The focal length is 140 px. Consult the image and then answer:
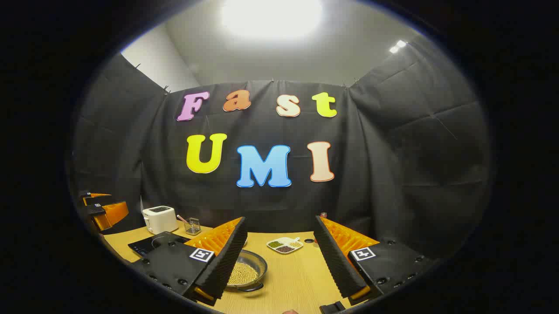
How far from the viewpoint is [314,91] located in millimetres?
1077

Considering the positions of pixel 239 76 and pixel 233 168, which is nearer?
pixel 233 168

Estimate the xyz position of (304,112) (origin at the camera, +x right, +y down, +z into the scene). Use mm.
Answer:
(189, -421, 1013)

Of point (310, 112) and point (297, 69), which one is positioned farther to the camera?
point (297, 69)

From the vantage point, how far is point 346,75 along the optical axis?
6.616ft

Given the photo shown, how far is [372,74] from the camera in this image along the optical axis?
70.5cm

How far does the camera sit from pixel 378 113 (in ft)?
2.320

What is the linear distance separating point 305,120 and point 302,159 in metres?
0.344

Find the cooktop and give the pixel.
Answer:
(146,245)

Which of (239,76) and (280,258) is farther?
(239,76)

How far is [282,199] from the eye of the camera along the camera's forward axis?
2.892 feet

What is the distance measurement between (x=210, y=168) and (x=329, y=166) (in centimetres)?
82.7

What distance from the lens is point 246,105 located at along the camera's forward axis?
39.92 inches

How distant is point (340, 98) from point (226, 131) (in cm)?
101.2

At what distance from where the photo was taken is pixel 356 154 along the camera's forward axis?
869mm

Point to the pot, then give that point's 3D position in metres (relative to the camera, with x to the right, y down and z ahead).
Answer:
(254, 264), at (-0.106, 0.496, 0.426)

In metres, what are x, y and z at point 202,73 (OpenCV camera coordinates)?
(-1.470, -1.861, 1.859)

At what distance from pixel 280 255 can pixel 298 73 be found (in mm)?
2896

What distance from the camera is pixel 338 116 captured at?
3.302ft
